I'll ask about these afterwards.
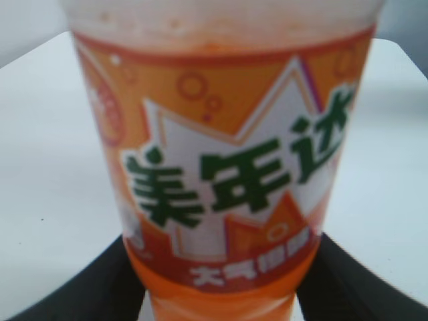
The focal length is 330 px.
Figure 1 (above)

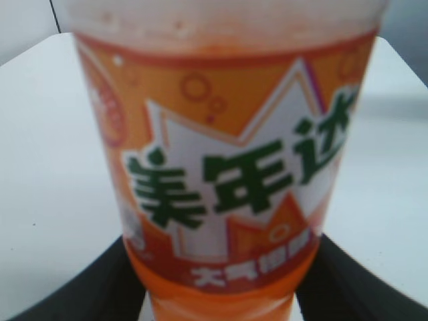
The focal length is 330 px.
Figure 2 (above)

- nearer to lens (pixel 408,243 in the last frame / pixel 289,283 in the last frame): pixel 289,283 in the last frame
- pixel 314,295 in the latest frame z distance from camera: 98 mm
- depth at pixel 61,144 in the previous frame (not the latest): 324 mm
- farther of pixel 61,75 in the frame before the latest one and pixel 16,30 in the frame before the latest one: pixel 16,30 in the frame before the latest one
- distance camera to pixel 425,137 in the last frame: 316 mm
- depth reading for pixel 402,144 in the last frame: 308 mm
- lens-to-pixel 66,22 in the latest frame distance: 646 mm
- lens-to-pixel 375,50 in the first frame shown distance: 506 mm
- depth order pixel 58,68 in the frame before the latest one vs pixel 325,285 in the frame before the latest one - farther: pixel 58,68 in the frame before the latest one
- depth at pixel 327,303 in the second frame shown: 89 mm
